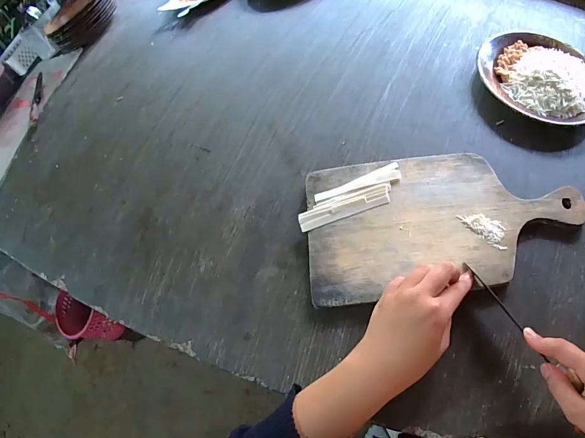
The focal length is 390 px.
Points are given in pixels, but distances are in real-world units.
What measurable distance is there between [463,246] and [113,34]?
94.4cm

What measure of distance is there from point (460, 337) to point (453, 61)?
394 mm

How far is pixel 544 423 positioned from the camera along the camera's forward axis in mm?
284

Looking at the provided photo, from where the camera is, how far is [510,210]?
0.377m

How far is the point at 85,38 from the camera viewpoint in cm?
82.6

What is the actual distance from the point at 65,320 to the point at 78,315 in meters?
0.067

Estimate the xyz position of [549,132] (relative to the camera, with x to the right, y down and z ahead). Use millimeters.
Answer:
(315, -124, 412)

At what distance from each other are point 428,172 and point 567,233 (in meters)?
0.177

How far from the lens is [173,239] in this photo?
49.2cm

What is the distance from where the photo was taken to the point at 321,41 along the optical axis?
592mm

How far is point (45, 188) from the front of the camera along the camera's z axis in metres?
0.648

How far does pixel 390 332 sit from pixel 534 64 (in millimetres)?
411

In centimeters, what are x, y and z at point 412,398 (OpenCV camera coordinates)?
(11.2, 17.4, 33.7)

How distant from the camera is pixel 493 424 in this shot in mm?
303

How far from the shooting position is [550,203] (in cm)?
36.8

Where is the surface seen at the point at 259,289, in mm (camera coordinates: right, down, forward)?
(-37, 77, 427)

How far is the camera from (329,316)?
394mm

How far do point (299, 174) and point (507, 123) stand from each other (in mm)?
272
